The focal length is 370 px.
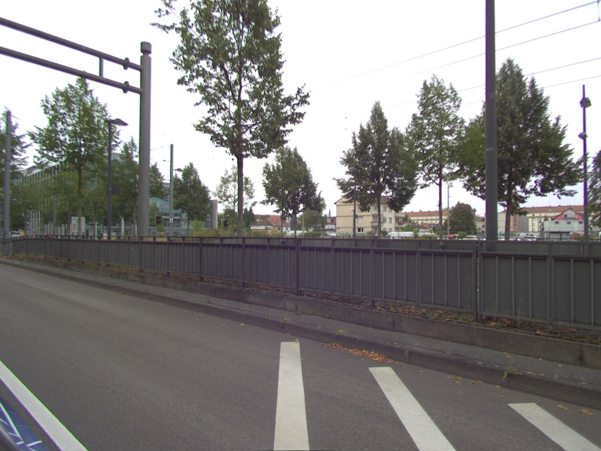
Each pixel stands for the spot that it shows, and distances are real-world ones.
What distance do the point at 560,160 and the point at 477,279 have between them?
24.0m

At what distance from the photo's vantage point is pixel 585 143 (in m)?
13.6

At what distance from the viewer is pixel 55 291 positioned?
9.65m

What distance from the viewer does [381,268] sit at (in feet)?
17.0

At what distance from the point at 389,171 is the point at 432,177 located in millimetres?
14820

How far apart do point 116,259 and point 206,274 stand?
14.7 feet

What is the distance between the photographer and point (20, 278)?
41.3 feet

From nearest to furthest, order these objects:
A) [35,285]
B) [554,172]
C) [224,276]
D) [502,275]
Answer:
[502,275] → [224,276] → [35,285] → [554,172]

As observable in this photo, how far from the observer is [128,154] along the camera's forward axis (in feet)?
113

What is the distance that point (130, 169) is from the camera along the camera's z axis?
34.5m

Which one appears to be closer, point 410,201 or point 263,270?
point 263,270

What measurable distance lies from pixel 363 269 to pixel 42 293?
8.57 meters

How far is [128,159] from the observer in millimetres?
34137

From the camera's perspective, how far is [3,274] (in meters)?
13.9

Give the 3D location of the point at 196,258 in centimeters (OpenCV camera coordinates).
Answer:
(-228, 71, 825)

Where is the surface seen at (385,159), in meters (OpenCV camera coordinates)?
(6.68, -5.01, 29.27)

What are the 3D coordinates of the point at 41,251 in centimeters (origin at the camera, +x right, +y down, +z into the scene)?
(-1106, 110, 1599)

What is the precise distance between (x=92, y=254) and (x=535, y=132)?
2734 cm

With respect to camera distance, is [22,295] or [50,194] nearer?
[22,295]

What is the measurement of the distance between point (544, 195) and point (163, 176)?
33.6 metres

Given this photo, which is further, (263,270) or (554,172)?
(554,172)

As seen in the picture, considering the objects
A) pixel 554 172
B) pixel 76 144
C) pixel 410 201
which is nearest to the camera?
pixel 76 144

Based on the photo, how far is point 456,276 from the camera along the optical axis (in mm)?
4528
